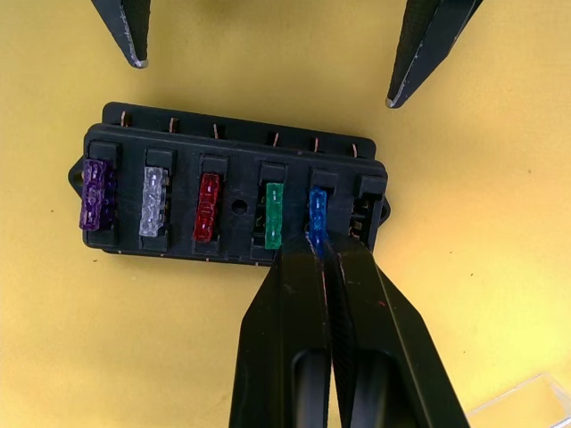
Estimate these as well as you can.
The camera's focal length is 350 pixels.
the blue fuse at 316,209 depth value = 4.1 inches
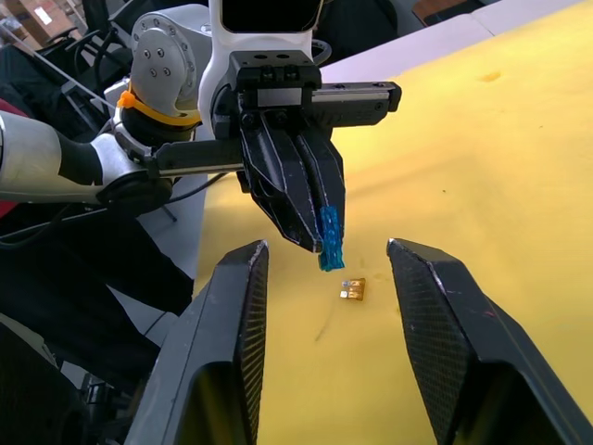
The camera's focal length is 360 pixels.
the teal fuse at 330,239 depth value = 4.2 inches
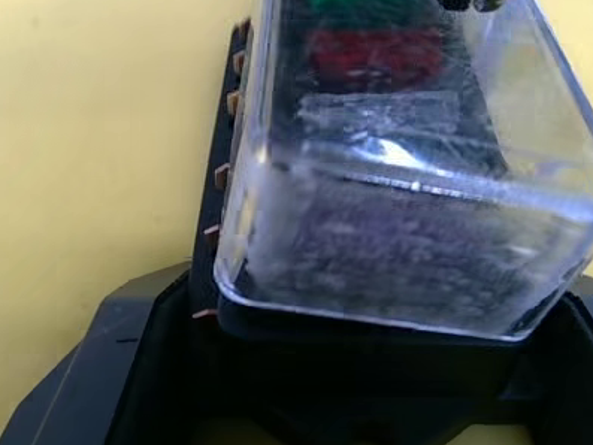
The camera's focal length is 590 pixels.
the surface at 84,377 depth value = 2.5 inches
